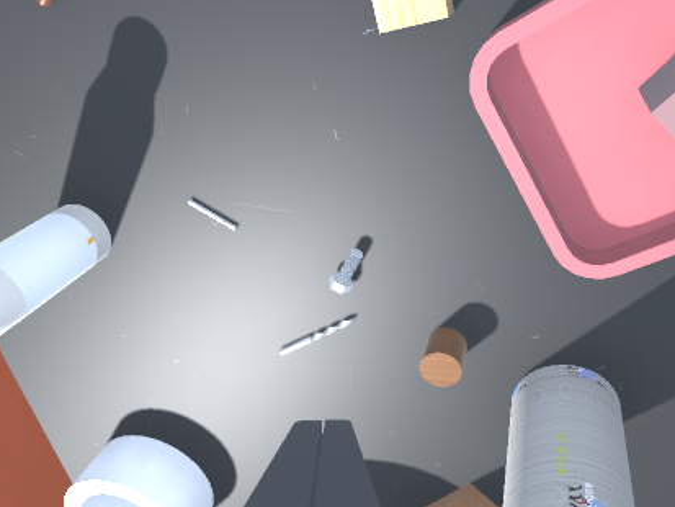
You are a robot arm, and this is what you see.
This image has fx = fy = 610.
Prompt: What's the depth to the can @ x=569, y=494? Answer in m. No need to be exact. Leave out the unit.
Response: 0.28

Prompt: please estimate depth for the cylinder @ x=443, y=357
Answer in m. No need to be exact. Leave out the unit.
Response: 0.36

Prompt: What's the range from the camera to the spot at x=69, y=498? Answer in m. No need to be exact. Leave out the unit.
Response: 0.50

Prompt: What's the z-distance of the bolt @ x=345, y=273 from the camera? Answer in m. No need to be exact. Leave out the unit.
Response: 0.37

Prompt: Determine whether the spot at x=330, y=239 is positioned farther from the camera than the spot at x=504, y=174.
Response: yes

Prompt: How far from the camera would you say the spot at x=603, y=357 is? Answer in m. No need to be exact. Leave out the unit.
Response: 0.35

Prompt: I need to know if the spot at x=507, y=26 is closer than 0.4 m to the camera.
Response: yes

Prompt: How far is the spot at x=399, y=453 from me, looking through this camera? Answer in m. No need to be exact. Leave out the unit.
Response: 0.44

